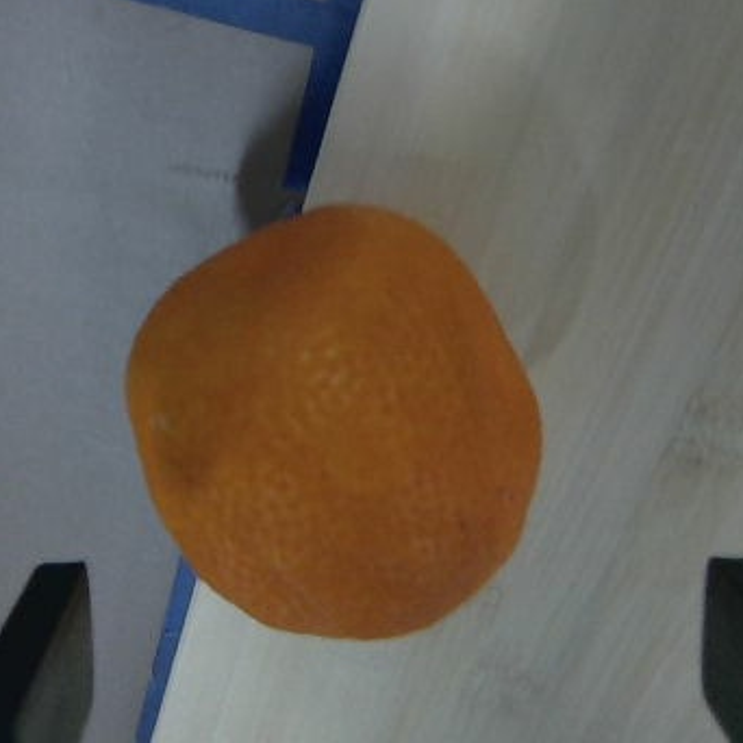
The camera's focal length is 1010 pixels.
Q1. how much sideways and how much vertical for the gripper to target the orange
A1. Shift it 0.8 cm left and 2.9 cm up.

